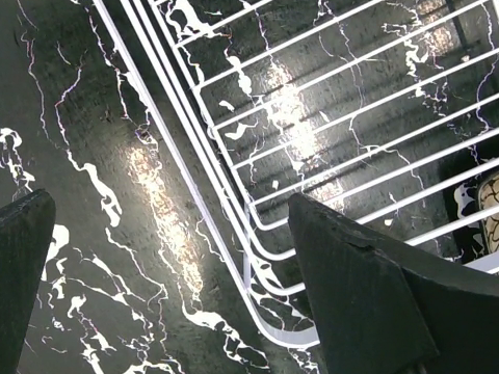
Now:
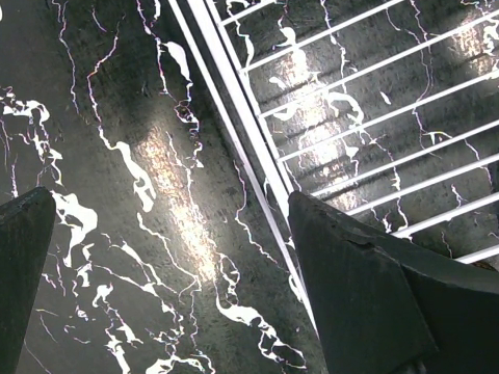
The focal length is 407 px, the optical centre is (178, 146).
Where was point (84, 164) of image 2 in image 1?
[55, 185]
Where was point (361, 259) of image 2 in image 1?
on the gripper
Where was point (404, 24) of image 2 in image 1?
[336, 51]
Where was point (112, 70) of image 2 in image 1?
[77, 98]
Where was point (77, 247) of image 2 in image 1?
[51, 262]
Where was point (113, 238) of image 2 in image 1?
[85, 252]
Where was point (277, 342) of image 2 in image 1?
[240, 344]
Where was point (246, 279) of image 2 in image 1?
[209, 286]
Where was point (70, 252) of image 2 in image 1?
[45, 267]
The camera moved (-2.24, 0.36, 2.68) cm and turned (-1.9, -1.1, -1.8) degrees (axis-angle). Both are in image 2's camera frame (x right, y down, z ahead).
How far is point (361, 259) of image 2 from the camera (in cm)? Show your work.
In image 1: it moves with the camera, so can't triangulate
Depth ≈ 9.3 cm
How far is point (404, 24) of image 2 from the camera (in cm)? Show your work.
In image 1: (336, 51)
Lens distortion: small
Corrected for the turn = (336, 51) rotated by (1.9, 1.1, 1.8) degrees = (350, 41)
Disparity in x = 350 − 404 = -54 px
Pixels from centre = 350 − 178 = 172 px
Depth = (focal length × move right − pixels from centre × move ahead) / disparity = (407 × (-2.24) − 172 × 2.68) / (-54) = (-911.68 − 460.96) / (-54) = -1372.64 / (-54) = 25.4 cm
